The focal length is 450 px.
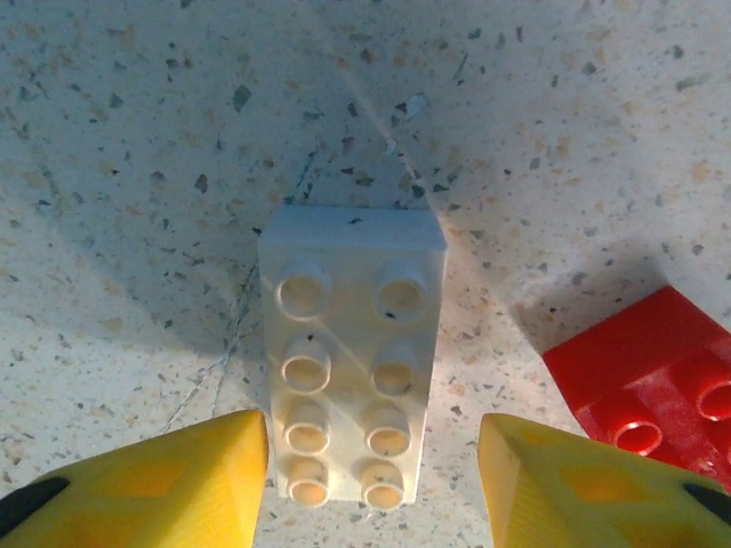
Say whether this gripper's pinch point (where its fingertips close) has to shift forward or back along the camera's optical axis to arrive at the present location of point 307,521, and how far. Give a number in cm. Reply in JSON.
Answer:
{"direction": "forward", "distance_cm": 4.1}

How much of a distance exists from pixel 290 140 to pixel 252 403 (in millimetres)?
67

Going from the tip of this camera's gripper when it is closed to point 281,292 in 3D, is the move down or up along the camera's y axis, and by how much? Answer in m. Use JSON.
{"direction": "up", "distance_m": 0.031}

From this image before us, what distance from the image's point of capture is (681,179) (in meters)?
0.085

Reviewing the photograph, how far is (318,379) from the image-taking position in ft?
0.268

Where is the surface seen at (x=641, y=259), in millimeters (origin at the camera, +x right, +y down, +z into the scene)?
(58, -3, 93)

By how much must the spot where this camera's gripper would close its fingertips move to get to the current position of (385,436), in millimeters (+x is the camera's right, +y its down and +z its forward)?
(3, -1, -4)

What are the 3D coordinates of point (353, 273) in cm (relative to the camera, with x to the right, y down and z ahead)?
(-0.2, 0.0, 7.4)

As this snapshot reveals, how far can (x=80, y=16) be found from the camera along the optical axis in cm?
7.6

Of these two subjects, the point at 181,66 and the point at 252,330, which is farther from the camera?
the point at 252,330

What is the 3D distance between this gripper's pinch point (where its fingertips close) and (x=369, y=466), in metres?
0.007

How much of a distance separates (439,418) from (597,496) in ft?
0.156

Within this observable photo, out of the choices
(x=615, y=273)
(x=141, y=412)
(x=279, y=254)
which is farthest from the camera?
(x=141, y=412)

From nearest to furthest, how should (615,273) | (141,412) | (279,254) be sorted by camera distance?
(279,254) → (615,273) → (141,412)

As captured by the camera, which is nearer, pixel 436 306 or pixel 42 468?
pixel 436 306

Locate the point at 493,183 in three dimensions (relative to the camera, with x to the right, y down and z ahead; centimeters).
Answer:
(2.5, -1.8, 8.7)

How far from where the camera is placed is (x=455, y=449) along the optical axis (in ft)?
0.389

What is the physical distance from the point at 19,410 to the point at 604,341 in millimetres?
147

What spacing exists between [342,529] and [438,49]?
132mm

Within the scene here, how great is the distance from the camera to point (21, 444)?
0.123 meters

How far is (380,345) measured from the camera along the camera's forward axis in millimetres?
80

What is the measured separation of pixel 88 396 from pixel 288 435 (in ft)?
0.206

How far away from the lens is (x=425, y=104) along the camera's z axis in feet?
0.264

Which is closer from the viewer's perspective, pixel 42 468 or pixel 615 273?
pixel 615 273

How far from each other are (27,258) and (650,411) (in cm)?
13.3

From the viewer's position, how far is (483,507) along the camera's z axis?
0.129 meters

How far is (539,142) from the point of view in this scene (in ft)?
0.272
